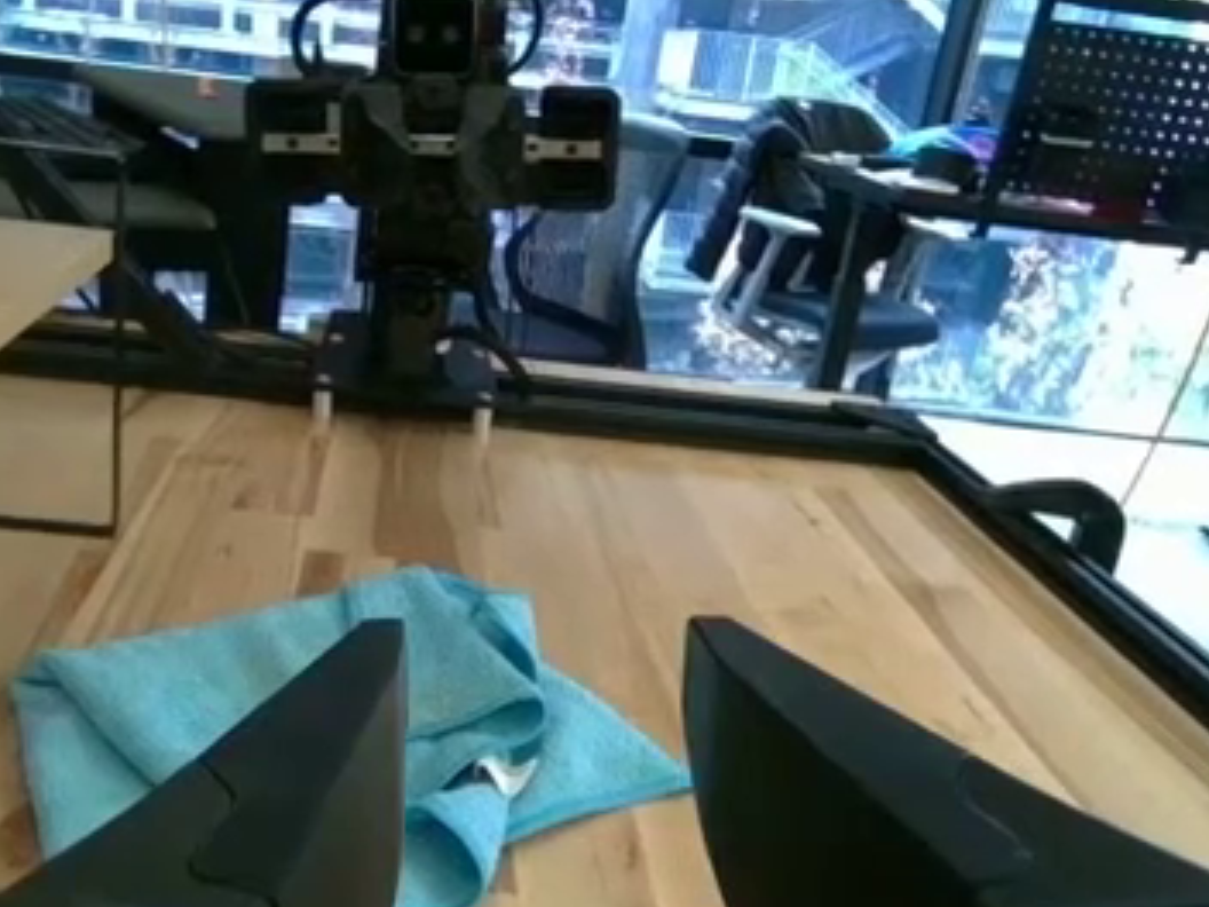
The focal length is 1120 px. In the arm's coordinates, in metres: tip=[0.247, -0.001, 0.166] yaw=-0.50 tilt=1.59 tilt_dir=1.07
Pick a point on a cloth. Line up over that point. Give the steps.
Cloth: pixel (125, 706)
Spot straight below the gripper: below the image
Error right in the image ≈ -0.103 m
Error up in the image ≈ 0.238 m
Image right, in the arm's axes = (cos(yaw), sin(yaw)) = (cos(-0.50), sin(-0.50)) = (0.878, -0.479)
Image up, in the arm's axes = (-sin(yaw), cos(yaw)) = (0.479, 0.878)
Move = error right × image right + error up × image up = -0.103 × (0.878, -0.479) + 0.238 × (0.479, 0.878) = (0.024, 0.258) m
Target = tip + move = (0.247, -0.001) + (0.024, 0.258) = (0.271, 0.257) m
Length of the move = √(0.024² + 0.258²) = 0.259 m
Lined up before the move (within 0.02 m)? 0.259 ≥ 0.02, so no
